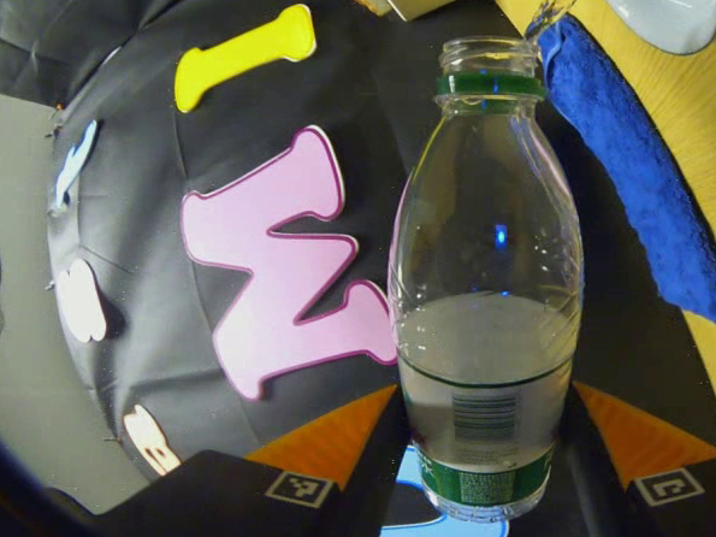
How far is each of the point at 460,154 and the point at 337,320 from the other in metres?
0.402

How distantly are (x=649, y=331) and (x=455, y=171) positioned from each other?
42.3cm

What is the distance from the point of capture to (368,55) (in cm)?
48.6

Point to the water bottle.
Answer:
[487, 277]

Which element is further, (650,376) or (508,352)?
(650,376)

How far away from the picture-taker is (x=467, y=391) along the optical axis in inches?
4.07

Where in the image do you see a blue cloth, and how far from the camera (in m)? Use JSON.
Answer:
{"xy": [635, 173], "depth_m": 0.273}

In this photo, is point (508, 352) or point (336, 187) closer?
point (508, 352)

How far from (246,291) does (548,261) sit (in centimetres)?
49.4

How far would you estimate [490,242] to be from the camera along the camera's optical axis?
0.090 m

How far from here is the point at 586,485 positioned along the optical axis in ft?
0.262

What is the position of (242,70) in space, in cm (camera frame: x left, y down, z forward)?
(22.3, -35.9, 55.9)

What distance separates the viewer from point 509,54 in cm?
8.0

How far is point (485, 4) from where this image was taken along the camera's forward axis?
433 millimetres

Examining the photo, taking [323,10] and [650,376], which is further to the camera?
[323,10]

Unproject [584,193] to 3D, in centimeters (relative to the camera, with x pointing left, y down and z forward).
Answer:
(-25.8, -9.5, 37.8)

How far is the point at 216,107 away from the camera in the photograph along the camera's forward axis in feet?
1.889

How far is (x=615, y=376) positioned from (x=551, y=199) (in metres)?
0.407

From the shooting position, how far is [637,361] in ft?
1.175
